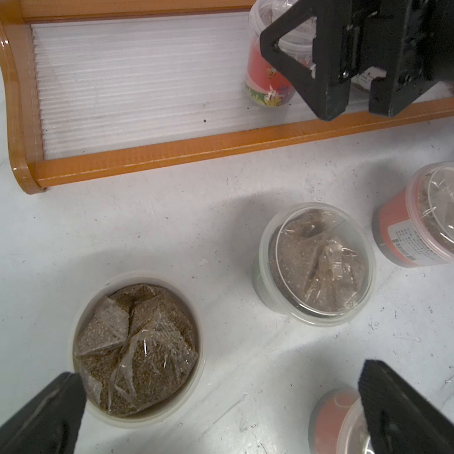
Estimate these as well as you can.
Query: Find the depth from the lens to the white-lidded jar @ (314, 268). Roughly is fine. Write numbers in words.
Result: one hundred eighty millimetres
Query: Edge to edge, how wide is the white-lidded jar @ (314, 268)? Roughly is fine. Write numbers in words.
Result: seventy-five millimetres
